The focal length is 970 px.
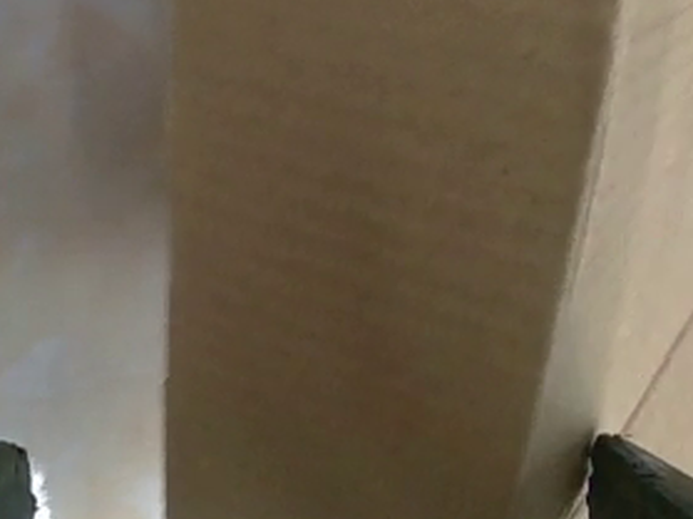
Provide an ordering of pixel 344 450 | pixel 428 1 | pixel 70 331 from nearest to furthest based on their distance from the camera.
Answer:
pixel 428 1 < pixel 344 450 < pixel 70 331

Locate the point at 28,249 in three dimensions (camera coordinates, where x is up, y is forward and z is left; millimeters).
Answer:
(2, 159, 53)

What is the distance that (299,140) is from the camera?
0.109 meters

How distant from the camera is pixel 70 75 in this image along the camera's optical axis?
15.5 cm

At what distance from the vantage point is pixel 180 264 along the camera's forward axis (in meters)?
0.122

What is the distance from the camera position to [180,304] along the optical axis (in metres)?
0.124

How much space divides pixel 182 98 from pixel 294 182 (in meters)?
0.017

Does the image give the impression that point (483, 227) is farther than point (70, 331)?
No

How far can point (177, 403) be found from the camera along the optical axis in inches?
5.07

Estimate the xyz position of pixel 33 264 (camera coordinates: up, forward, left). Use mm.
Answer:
(-1, 160, 52)

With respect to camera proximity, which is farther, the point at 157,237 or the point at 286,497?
the point at 157,237

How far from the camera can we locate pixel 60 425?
17.4 cm

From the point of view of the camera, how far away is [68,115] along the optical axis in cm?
15.7

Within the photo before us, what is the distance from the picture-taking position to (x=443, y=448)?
0.112 m

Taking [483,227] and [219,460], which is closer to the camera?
[483,227]

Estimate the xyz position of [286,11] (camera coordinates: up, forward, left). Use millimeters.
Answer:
(26, 105, 6)

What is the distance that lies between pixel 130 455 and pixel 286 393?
0.081m

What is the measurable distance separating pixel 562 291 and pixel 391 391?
0.024 m

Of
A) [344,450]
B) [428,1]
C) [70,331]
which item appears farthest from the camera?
[70,331]

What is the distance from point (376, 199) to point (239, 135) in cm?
1.8

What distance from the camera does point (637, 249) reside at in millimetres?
132

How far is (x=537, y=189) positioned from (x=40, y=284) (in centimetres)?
9.6
